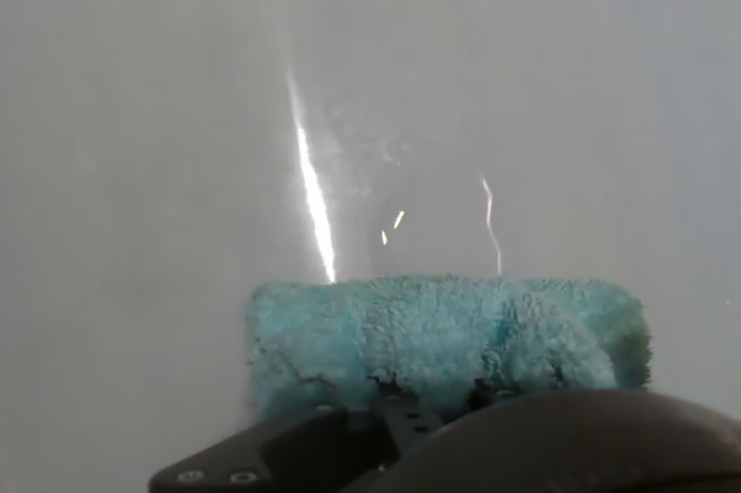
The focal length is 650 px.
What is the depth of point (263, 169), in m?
0.23
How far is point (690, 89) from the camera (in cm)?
23.8
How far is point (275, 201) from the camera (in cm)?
23.4
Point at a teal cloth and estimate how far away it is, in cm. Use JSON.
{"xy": [430, 334], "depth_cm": 15.6}
